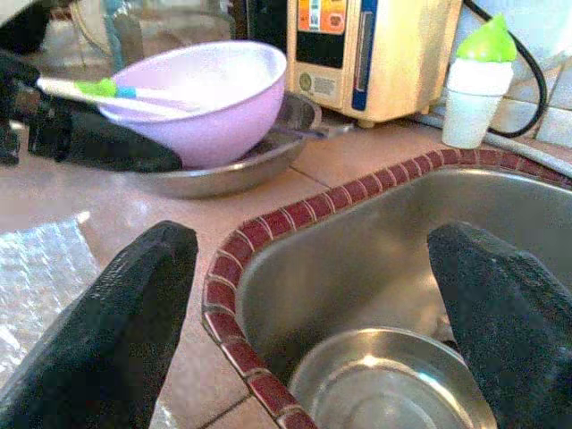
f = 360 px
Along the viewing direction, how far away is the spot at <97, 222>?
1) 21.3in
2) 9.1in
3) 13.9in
2) 9.1in

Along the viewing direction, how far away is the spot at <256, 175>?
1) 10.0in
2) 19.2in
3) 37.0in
1) 10.0in

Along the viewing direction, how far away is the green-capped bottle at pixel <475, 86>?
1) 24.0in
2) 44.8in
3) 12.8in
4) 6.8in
3) 12.8in

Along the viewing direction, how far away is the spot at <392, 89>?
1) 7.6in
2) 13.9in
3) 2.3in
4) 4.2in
2) 13.9in

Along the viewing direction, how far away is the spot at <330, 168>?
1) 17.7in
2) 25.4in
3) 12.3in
3) 12.3in

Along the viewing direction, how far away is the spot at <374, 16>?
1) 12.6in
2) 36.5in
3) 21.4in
1) 12.6in

